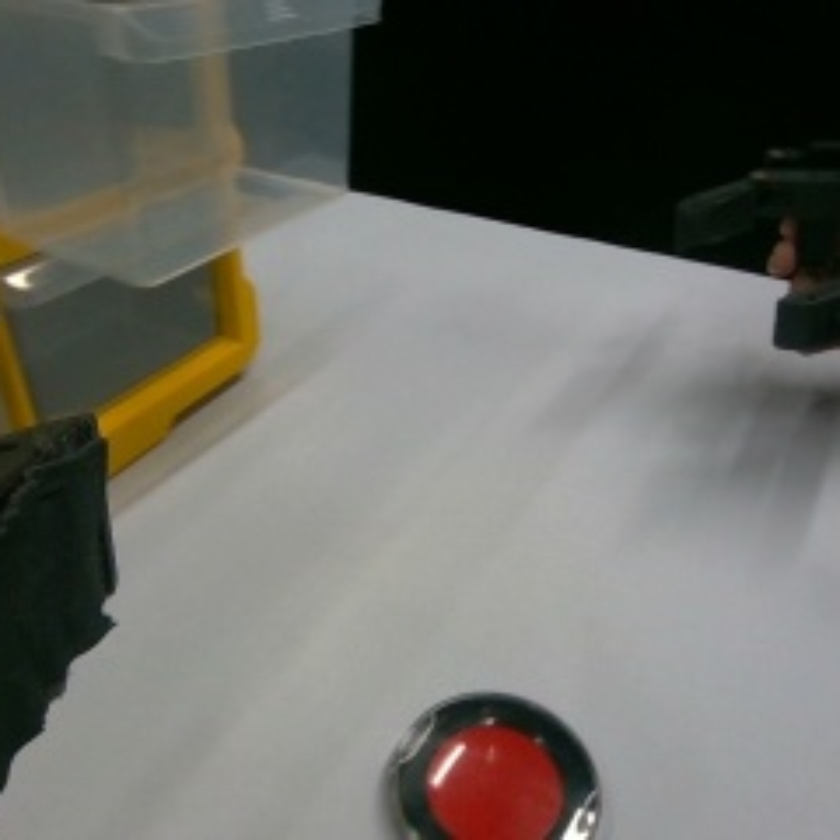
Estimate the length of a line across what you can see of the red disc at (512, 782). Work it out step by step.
True span ≈ 3.9 cm
Edges: (428, 782), (561, 782)
Span in the image = 561 - 428 = 133 px
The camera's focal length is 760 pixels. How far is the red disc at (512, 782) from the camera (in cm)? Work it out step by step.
Distance = focal length · true span / span in the image = 760 · 3.9 / 133 = 22.3 cm
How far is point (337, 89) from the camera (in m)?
0.282
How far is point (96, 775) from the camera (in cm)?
22.8
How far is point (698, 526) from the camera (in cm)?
33.0
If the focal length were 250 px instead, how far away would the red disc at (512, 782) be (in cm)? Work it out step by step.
Distance = focal length · true span / span in the image = 250 · 3.9 / 133 = 7.3 cm
